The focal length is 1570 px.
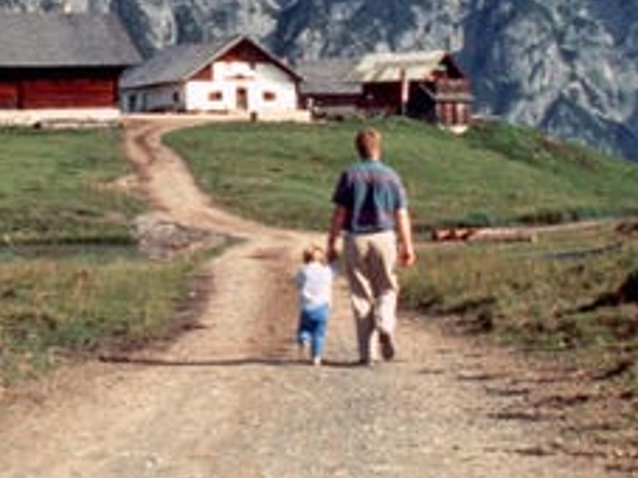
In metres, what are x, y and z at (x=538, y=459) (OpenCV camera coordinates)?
(2.11, 2.12, 15.45)

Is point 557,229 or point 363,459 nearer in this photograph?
point 363,459

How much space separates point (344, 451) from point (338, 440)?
24.0 inches

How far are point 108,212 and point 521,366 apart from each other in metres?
41.9

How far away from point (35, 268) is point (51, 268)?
0.48 metres

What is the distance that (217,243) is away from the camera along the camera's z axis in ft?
179

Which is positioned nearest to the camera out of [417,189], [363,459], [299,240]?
[363,459]

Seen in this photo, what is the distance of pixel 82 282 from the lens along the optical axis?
3231 cm

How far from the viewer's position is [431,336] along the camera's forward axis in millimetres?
27031

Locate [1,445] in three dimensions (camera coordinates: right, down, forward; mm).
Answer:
(-3242, 2102, 16120)

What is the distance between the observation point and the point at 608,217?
70954 millimetres

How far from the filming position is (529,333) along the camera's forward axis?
25696 mm

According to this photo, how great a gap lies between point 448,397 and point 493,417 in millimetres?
1402

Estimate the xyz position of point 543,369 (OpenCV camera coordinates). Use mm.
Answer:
(3088, 1787, 21974)

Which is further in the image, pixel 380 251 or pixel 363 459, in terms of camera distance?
pixel 380 251

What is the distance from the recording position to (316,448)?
51.3ft

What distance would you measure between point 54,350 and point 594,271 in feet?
37.5

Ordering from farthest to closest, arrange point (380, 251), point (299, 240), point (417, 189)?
point (417, 189) → point (299, 240) → point (380, 251)

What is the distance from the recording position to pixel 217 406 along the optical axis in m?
18.3

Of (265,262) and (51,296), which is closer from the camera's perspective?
(51,296)

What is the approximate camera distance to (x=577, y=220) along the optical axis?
69.8 m

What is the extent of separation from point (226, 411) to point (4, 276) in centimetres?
1513

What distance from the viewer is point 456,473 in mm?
14563
